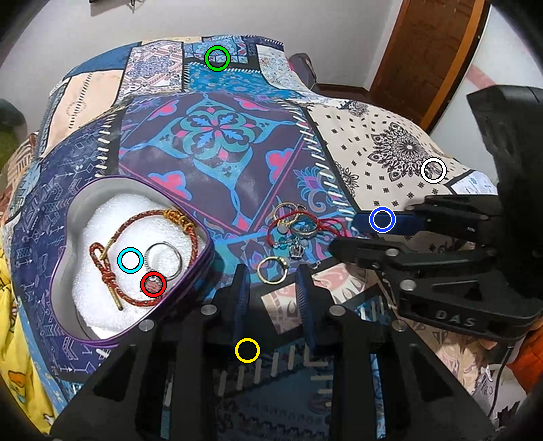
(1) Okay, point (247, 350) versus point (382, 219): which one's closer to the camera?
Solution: point (247, 350)
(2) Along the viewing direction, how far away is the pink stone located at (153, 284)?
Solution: approximately 9.8 centimeters
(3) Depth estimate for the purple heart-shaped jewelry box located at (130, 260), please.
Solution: approximately 10.2 centimeters
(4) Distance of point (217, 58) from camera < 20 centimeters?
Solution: nope
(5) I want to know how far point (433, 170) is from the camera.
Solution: approximately 18.0 centimeters
